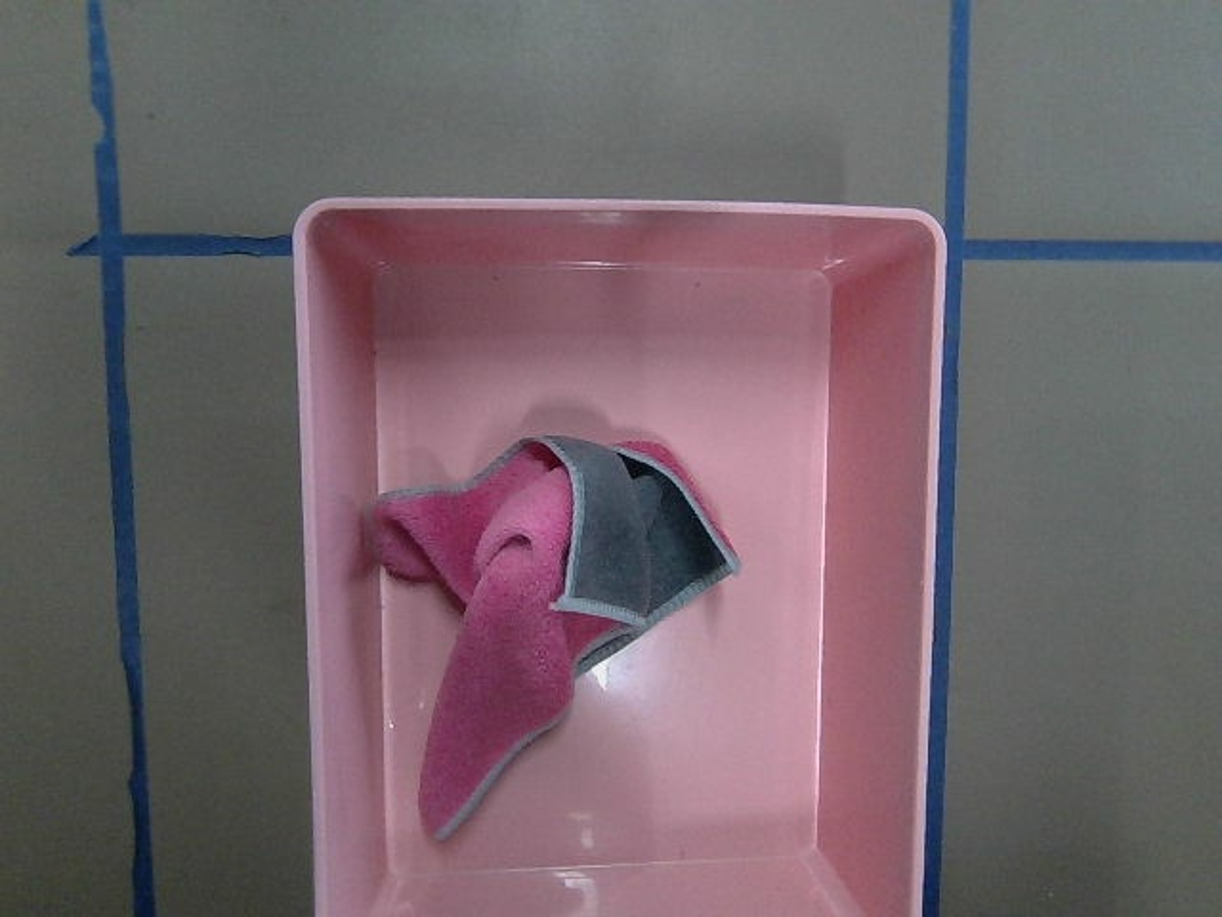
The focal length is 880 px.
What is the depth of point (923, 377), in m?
0.35
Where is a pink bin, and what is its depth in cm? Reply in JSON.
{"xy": [732, 772], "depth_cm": 45.1}
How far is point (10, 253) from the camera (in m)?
0.40
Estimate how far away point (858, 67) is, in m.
0.43
